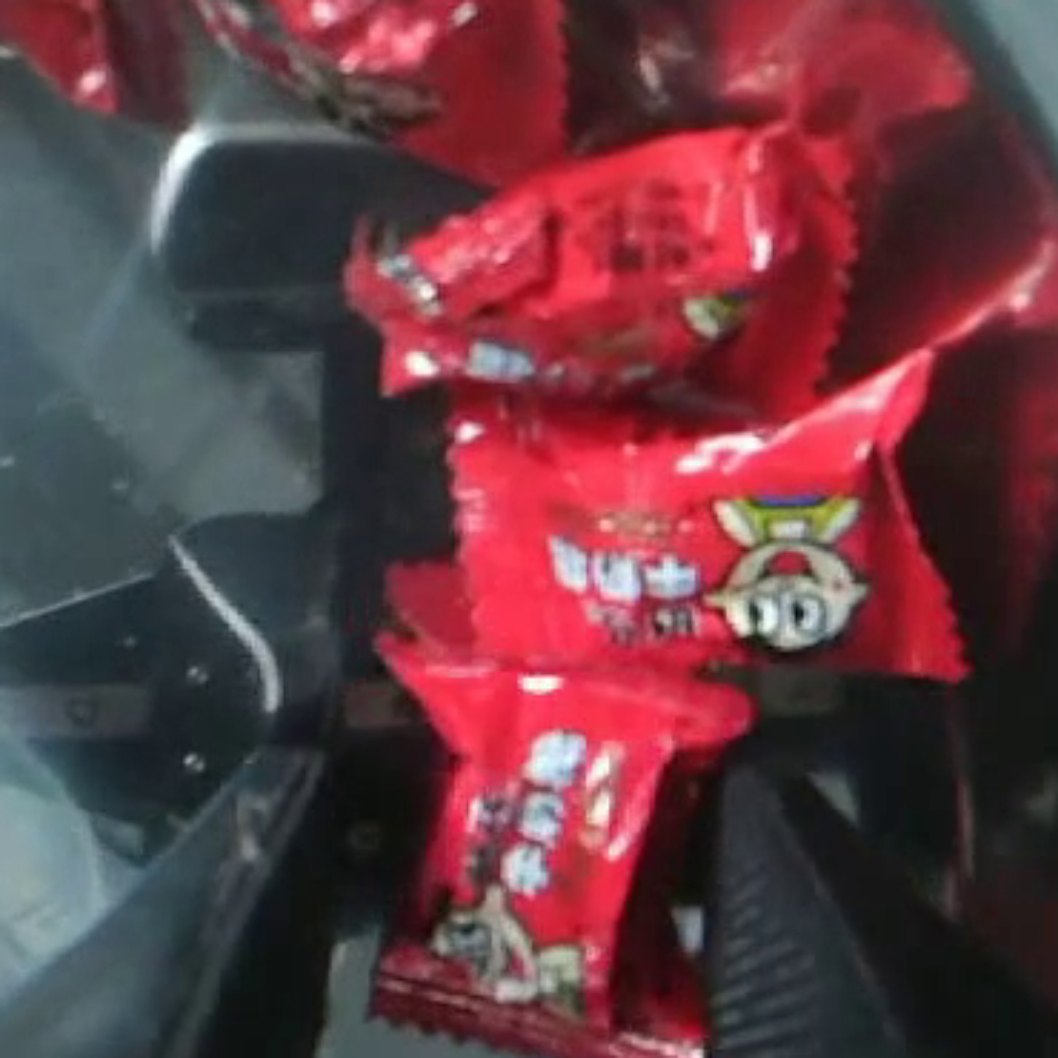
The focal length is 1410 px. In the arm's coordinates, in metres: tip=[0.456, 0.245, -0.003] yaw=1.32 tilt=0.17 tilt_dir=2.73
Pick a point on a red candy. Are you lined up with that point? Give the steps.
Red candy: at (619, 536)
Going straight down, the gripper lands at: (528, 849)
Gap right in the picture ≈ 0.006 m
Gap up in the picture ≈ 0.028 m
Picture right, in the arm's axes = (cos(yaw), sin(yaw)) = (cos(1.32), sin(1.32)) = (0.248, 0.969)
Picture up, in the arm's axes = (-sin(yaw), cos(yaw)) = (-0.969, 0.248)
Move = gap right × picture right + gap up × picture up = 0.006 × (0.248, 0.969) + 0.028 × (-0.969, 0.248) = (-0.026, 0.013) m
Goal = tip + move = (0.456, 0.245) + (-0.026, 0.013) = (0.430, 0.258) m
Length of the move = √((-0.026)² + 0.013²) = 0.029 m
Lined up (within 0.02 m)? 0.029 ≥ 0.02, so no
